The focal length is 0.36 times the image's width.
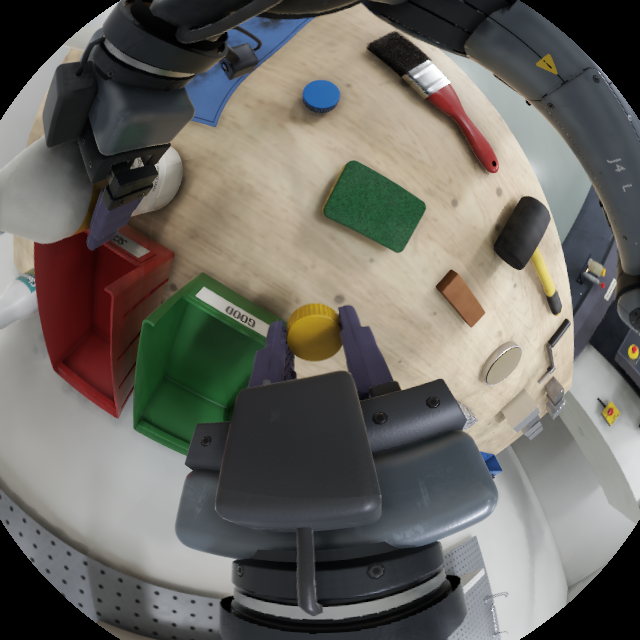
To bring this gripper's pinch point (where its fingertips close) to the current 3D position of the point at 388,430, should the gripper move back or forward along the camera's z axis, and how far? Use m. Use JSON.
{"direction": "back", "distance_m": 0.099}

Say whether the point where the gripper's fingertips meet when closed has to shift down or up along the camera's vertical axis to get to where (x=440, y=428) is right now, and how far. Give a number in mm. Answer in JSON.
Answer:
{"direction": "down", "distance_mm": 24}

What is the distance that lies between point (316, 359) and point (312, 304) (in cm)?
3.8

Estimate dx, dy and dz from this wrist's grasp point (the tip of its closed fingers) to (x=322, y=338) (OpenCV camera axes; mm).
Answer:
(5, 5, -12)

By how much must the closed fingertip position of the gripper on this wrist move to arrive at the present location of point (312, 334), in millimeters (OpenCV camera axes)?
(-1, 2, -15)

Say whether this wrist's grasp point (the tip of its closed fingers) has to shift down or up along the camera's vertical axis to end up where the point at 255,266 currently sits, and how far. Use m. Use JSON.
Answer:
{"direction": "up", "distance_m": 0.070}

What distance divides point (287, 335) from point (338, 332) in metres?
0.032

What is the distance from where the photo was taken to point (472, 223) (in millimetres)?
237

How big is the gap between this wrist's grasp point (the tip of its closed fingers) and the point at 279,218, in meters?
0.144

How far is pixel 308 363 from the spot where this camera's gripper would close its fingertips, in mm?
188

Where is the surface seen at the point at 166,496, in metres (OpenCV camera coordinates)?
(-0.242, 0.278, 0.222)

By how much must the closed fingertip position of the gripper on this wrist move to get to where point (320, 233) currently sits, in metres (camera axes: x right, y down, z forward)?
(0.004, -0.104, 0.083)

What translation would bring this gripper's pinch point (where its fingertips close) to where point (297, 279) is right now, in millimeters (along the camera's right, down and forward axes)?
(-23, -56, 110)

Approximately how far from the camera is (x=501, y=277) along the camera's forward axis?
0.279 meters

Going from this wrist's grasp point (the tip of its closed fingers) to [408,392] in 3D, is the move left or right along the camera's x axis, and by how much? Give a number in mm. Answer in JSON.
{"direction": "right", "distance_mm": 33}

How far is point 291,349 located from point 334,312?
3.8cm

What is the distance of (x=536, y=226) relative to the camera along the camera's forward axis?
0.182m

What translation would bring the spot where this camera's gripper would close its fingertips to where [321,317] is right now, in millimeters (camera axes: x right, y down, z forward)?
(4, -9, -21)

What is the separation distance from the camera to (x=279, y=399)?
5.1 centimetres

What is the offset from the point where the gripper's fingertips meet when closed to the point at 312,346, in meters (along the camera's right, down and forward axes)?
(-0.001, 0.010, -0.010)
